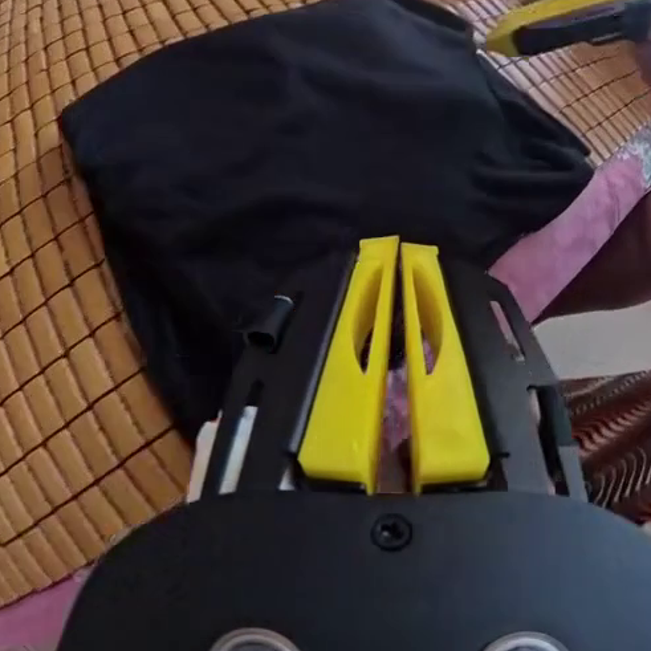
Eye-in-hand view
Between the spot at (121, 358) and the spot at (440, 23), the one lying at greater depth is the spot at (440, 23).
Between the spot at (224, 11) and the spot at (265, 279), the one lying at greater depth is the spot at (224, 11).
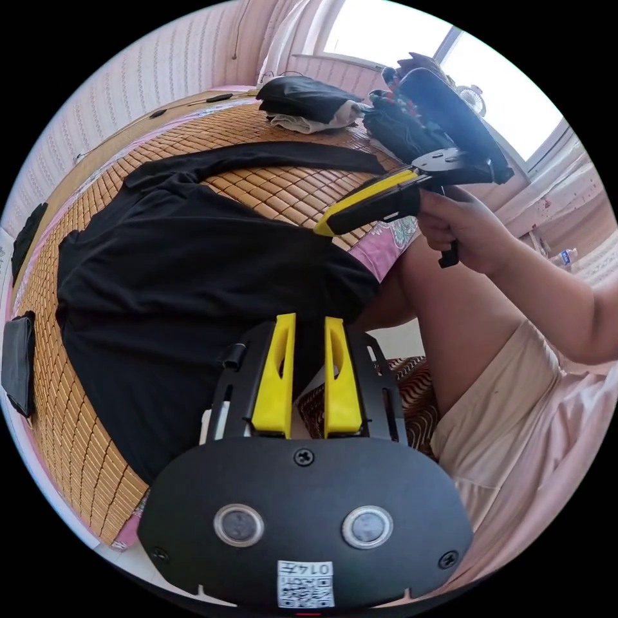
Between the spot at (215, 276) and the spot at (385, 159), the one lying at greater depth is the spot at (385, 159).
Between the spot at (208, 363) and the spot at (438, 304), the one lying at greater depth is the spot at (438, 304).
